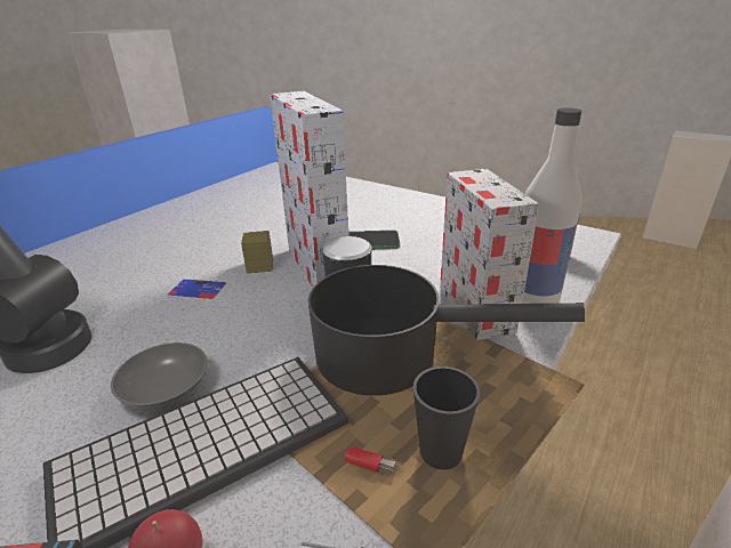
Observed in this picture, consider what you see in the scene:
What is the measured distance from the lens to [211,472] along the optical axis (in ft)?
1.561

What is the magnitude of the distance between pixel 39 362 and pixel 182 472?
1.007ft

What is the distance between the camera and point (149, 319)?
74.6cm

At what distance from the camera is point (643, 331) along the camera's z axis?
200.4 centimetres

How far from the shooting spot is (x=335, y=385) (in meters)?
0.601

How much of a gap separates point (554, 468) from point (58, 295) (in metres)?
1.400

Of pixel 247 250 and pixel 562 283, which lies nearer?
pixel 562 283

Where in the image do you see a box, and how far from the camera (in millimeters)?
[311,176], 682 millimeters

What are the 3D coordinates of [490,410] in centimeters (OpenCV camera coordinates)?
(15.0, 16.3, 55.9)

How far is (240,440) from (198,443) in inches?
1.79

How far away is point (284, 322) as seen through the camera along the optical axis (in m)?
0.728

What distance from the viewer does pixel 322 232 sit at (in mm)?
732

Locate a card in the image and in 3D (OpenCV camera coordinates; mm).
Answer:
[198,289], at (-293, 27, 818)

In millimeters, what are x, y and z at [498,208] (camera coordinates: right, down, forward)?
(163, -81, 573)

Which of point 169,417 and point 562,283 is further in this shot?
point 562,283

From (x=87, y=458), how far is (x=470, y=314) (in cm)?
45.2

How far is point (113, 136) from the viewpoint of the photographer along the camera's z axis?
2151mm

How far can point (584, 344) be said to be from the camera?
1943mm

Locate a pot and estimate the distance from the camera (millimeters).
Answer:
[392, 311], 710 millimeters

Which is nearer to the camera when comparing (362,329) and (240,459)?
(240,459)
